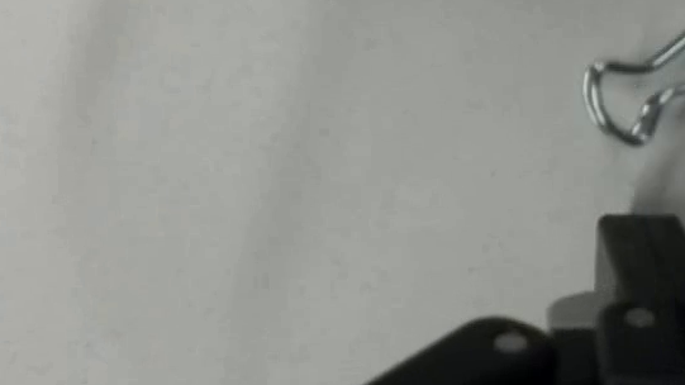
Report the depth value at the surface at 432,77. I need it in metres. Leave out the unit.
0.171
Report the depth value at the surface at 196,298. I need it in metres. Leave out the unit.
0.183
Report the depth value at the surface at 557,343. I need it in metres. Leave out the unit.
0.128
